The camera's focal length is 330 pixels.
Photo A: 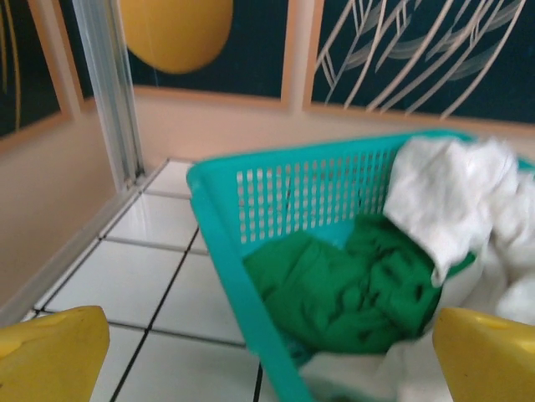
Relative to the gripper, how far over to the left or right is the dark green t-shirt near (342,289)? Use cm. 6.9 cm right
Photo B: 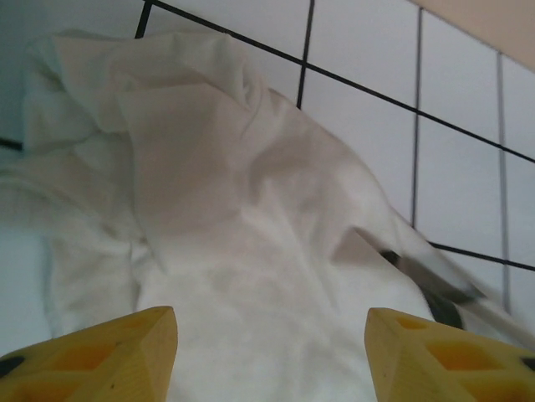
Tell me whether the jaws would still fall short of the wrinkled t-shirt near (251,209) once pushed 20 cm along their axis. no
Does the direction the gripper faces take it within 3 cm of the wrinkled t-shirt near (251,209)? yes
